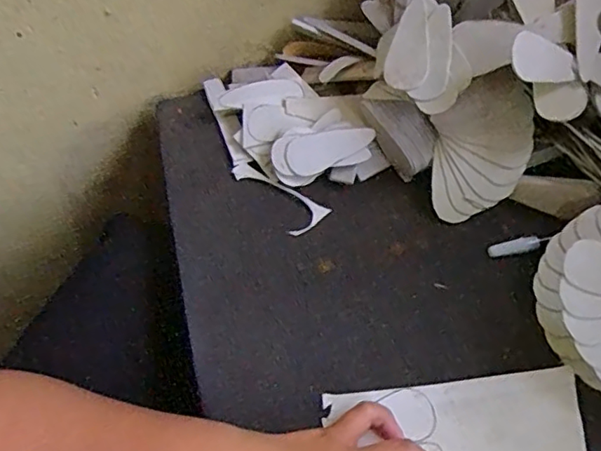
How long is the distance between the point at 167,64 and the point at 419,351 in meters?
0.324

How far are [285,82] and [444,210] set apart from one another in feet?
0.552

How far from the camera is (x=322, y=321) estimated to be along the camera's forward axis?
0.399 m

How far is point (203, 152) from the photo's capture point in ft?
1.503

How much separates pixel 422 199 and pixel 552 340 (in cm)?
13.5

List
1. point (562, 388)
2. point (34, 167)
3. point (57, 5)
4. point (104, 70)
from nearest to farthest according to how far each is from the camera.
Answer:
point (562, 388) < point (57, 5) < point (104, 70) < point (34, 167)

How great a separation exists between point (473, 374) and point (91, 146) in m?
0.406

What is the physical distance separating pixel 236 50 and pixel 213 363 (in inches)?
11.14

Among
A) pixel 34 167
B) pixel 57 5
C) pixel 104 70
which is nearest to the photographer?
pixel 57 5

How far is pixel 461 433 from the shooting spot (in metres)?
0.359

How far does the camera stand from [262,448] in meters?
0.326

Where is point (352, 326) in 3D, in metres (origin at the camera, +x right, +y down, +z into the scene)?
(0.037, 0.071, 0.397)

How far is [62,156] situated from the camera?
544 millimetres

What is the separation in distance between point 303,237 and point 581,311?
0.193 m

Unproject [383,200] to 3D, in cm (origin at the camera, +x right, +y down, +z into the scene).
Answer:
(6.6, -2.0, 44.2)

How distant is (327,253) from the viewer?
0.423 m

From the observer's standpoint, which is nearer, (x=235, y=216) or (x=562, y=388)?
(x=562, y=388)

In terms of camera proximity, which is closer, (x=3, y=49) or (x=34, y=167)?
(x=3, y=49)

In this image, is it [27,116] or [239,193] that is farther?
[27,116]

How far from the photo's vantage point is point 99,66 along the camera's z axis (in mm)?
470

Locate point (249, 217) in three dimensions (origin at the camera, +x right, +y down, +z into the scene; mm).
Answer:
(-40, -7, 430)

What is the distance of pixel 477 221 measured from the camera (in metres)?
0.429

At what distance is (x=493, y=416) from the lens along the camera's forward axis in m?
0.361
